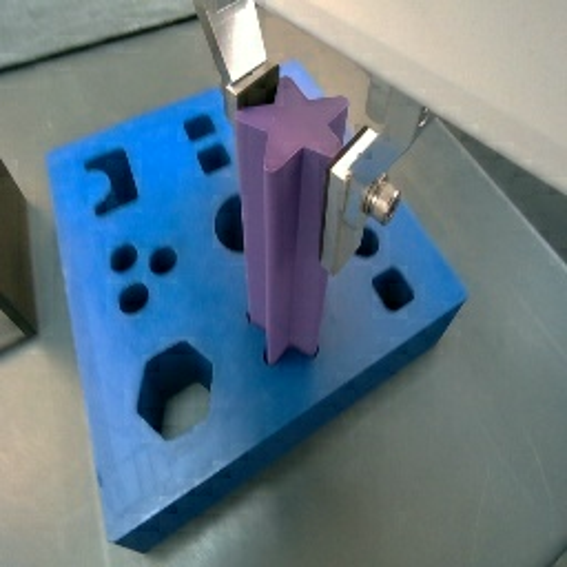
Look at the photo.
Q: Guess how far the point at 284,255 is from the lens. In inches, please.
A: 5.6 in
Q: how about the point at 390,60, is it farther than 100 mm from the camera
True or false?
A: false
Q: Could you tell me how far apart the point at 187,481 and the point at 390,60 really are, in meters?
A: 0.163 m
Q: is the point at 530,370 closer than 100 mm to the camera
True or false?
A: false
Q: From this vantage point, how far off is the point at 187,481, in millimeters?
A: 173 mm
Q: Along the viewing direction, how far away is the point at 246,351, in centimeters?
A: 20.4 cm
